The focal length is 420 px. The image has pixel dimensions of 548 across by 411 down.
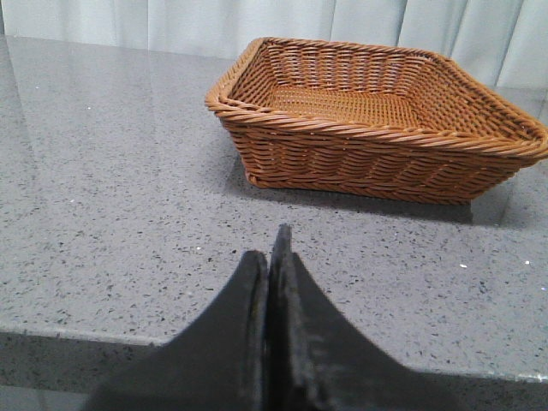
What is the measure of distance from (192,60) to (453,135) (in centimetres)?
54.1

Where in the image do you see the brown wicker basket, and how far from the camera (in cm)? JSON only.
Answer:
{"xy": [377, 145], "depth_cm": 26.8}

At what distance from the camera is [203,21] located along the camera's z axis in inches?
28.31

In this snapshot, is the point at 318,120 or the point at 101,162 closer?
the point at 318,120

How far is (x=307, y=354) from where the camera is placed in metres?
0.066

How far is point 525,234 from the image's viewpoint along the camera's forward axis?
0.293 m

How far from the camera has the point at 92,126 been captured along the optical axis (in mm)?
404

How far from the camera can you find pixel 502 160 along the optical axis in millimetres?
268

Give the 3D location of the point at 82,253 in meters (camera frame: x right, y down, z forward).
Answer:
(-0.107, 0.037, 0.235)

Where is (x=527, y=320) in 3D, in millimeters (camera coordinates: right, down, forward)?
(129, 69, 216)

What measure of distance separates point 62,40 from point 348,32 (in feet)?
1.641

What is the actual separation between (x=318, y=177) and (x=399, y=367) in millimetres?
242

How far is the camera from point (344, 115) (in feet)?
1.525

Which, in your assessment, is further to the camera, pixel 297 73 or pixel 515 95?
pixel 515 95

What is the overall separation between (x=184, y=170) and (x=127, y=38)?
502 mm

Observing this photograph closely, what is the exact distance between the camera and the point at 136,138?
1.271 ft

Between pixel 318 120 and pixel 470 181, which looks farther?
pixel 470 181

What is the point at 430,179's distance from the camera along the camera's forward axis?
293mm
